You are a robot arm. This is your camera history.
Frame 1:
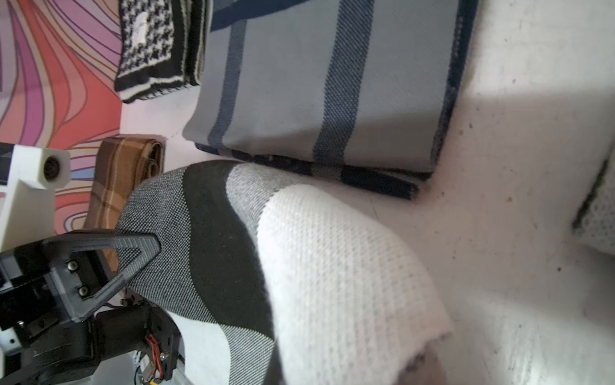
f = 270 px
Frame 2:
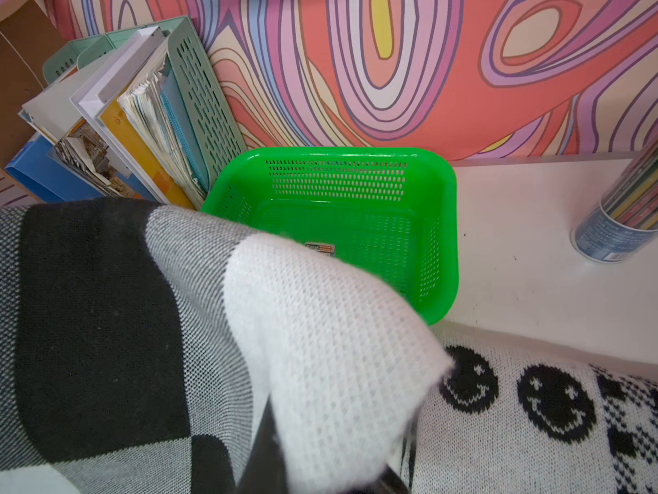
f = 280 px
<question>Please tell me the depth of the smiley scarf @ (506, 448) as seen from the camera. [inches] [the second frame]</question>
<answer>Measured from the camera, the smiley scarf @ (506, 448) is 11.0 inches away.</answer>
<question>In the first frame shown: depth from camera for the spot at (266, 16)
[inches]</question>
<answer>Measured from the camera, the spot at (266, 16) is 10.2 inches away.</answer>
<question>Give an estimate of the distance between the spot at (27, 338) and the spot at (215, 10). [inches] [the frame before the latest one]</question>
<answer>The spot at (215, 10) lies at a distance from the spot at (27, 338) of about 13.2 inches.</answer>
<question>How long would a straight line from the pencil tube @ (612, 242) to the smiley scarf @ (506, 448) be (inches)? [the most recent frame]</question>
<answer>The segment joining the pencil tube @ (612, 242) and the smiley scarf @ (506, 448) has a length of 11.0 inches.</answer>
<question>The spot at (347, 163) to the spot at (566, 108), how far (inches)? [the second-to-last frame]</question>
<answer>Between the spot at (347, 163) and the spot at (566, 108), the distance is 4.7 inches.</answer>
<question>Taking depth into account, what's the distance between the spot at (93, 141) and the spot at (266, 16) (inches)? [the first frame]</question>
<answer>In the real scene, the spot at (93, 141) and the spot at (266, 16) are separated by 22.0 inches, point to point.</answer>
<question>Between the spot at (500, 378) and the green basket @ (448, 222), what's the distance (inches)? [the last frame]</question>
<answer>The 3D distance between the spot at (500, 378) and the green basket @ (448, 222) comes to 6.7 inches.</answer>
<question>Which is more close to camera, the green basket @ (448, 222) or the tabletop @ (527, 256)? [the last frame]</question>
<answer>Checking the green basket @ (448, 222) against the tabletop @ (527, 256), the one with less depth is the green basket.</answer>
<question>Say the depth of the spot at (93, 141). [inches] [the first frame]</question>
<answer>From the lens, the spot at (93, 141) is about 24.0 inches away.</answer>
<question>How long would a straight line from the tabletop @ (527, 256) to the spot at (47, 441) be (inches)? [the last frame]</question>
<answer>The actual distance between the tabletop @ (527, 256) and the spot at (47, 441) is close to 20.9 inches.</answer>
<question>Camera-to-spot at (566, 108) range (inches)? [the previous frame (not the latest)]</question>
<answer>The spot at (566, 108) appears at a camera distance of 5.2 inches.</answer>
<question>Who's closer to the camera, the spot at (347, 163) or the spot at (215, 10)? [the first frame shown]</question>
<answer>The nearer to the camera, of the spot at (347, 163) and the spot at (215, 10), is the spot at (347, 163).</answer>
